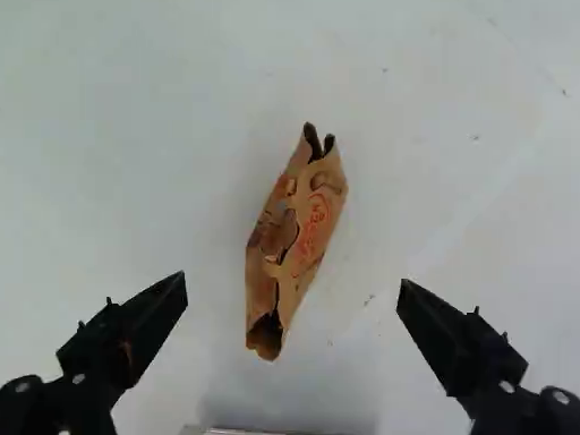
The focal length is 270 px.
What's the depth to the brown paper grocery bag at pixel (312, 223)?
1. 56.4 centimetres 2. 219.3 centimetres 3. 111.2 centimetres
1.
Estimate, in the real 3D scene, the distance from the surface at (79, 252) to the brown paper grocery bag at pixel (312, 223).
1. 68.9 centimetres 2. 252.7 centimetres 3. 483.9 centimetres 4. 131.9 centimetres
1.
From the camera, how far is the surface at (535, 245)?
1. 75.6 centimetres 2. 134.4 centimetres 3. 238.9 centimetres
1.
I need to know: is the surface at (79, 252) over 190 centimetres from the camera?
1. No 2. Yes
1.
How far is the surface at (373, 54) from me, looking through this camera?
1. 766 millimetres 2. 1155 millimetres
1.
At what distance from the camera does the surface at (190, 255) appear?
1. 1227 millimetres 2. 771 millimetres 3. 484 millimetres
2.
